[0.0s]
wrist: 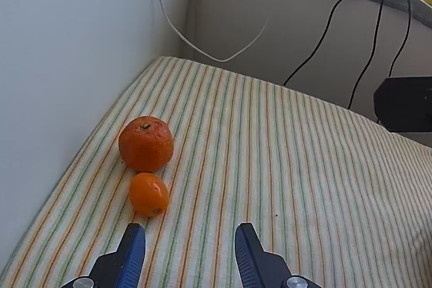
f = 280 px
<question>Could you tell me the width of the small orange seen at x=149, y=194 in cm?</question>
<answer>2.4</answer>
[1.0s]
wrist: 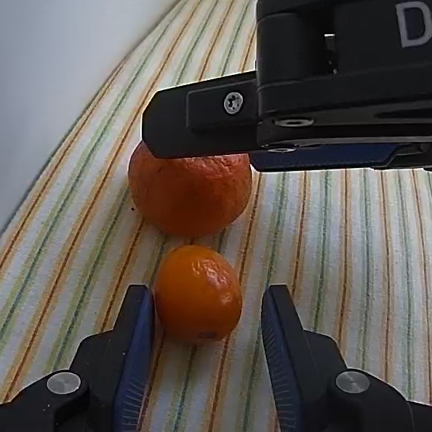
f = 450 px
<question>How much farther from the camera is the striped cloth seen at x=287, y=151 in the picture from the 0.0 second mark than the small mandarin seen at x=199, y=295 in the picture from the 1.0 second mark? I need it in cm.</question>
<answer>12.7</answer>
